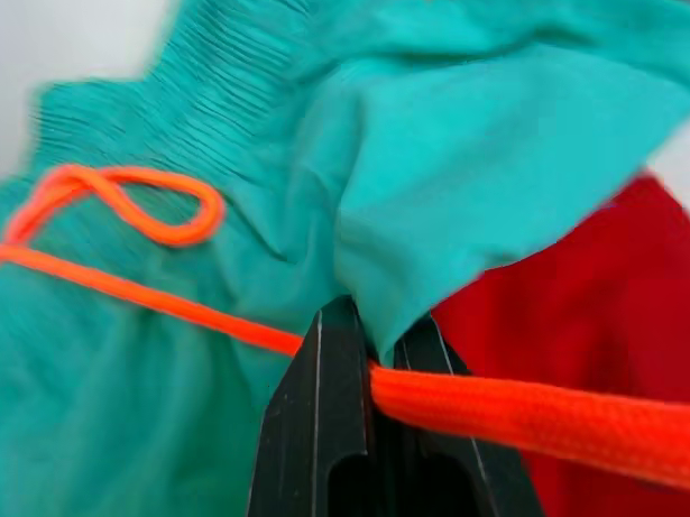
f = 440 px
- Estimate depth: pixel <237, 324>. Give it in centimeters.
- 10 cm
- Distance between pixel <264, 140> and pixel <364, 209> please
Give it in centimeters.
- 7 cm
- which is nearer, pixel <364, 209> or pixel <264, 140>
- pixel <364, 209>
